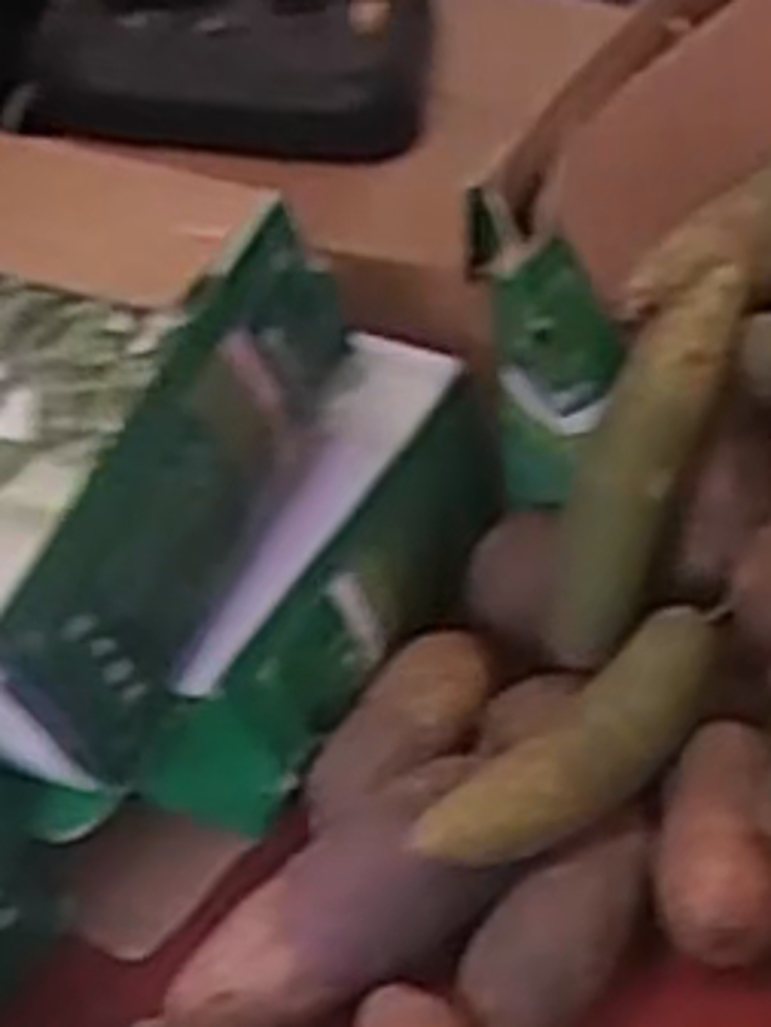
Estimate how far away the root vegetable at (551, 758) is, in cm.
87.7
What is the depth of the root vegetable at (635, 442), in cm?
96.9
